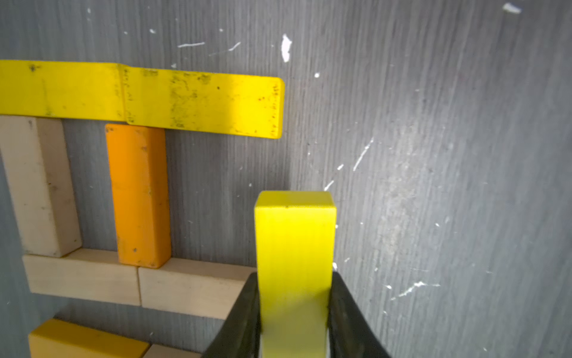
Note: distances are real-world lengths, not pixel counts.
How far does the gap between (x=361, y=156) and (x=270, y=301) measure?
0.086 m

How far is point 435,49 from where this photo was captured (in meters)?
0.106

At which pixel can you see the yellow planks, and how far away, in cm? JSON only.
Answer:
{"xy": [139, 99], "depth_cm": 11.3}

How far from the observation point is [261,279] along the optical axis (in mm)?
79

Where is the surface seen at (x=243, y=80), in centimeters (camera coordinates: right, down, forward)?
(-2.5, -4.5, 10.5)

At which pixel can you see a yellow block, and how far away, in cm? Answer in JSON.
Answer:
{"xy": [295, 242], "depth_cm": 7.4}

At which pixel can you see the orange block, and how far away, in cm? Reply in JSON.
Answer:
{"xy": [139, 195], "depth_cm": 12.4}

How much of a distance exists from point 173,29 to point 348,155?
12.5 cm

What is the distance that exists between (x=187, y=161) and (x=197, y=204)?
27mm

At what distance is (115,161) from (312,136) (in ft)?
0.397

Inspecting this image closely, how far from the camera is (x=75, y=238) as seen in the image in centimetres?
14.5

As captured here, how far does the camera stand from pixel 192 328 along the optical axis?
0.155m

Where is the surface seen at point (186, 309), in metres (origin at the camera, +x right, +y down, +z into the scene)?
(-0.069, 0.086, 0.133)

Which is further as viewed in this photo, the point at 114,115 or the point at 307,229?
the point at 114,115

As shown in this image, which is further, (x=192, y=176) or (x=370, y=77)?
(x=192, y=176)

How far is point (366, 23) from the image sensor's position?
10.6 cm

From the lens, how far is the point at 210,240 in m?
0.140

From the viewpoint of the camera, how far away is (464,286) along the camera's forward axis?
0.128 metres

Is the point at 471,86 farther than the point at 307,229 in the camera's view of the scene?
Yes

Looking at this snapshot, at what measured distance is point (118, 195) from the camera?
0.125m
